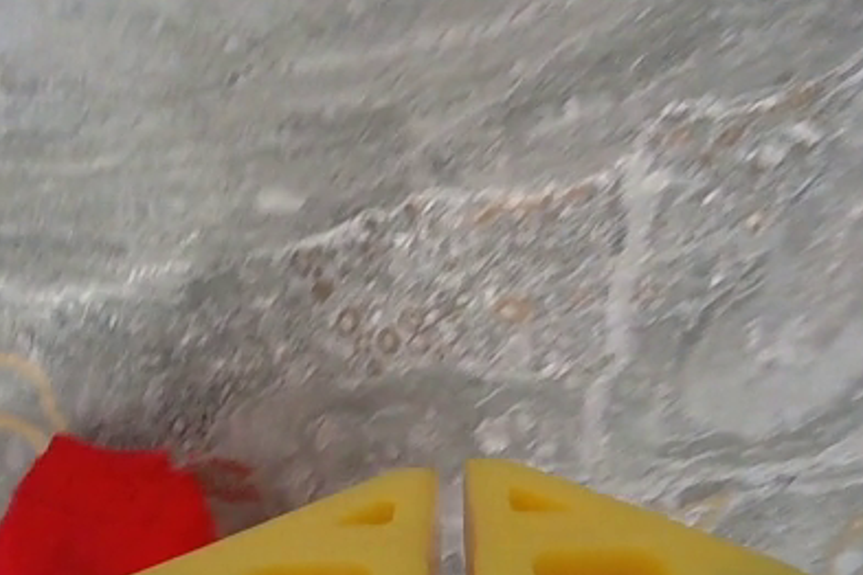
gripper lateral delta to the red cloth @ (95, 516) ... Left 5 cm
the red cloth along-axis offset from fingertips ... 2 cm
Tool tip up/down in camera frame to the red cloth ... Down
